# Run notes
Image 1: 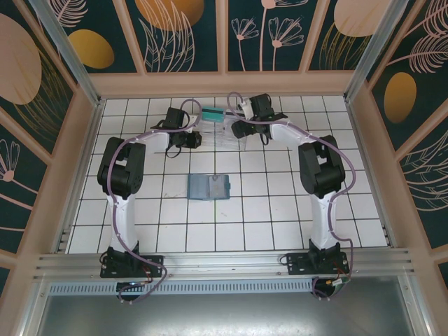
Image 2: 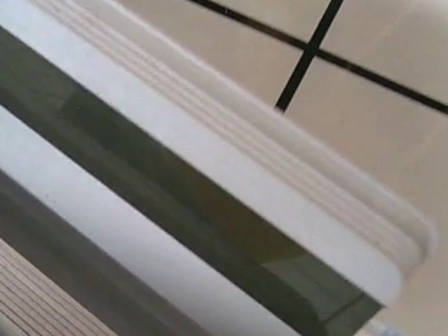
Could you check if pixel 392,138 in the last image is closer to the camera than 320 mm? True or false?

true

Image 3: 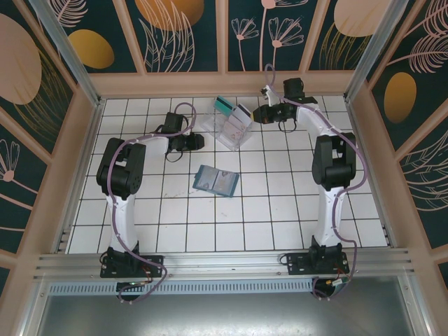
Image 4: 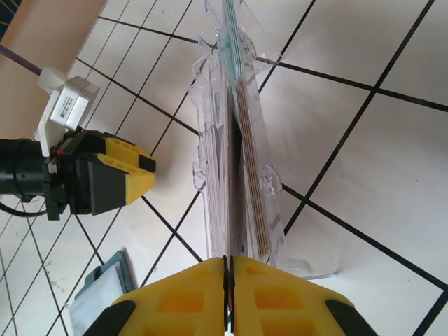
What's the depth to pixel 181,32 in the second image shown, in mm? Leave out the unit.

204

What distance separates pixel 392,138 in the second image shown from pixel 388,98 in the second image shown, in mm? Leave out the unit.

15

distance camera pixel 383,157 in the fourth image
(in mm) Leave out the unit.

195

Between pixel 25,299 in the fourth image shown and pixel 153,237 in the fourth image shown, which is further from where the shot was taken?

pixel 25,299 in the fourth image shown

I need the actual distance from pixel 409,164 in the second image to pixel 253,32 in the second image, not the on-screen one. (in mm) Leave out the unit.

70

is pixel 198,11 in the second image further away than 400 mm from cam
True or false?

false

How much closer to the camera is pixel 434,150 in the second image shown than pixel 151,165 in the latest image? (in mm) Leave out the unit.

138

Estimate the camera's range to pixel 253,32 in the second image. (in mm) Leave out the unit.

206

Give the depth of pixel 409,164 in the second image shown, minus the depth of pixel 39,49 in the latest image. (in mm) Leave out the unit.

-415

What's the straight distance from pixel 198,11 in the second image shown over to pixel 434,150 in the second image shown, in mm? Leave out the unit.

93

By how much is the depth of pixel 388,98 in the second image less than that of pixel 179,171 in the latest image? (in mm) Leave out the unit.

112

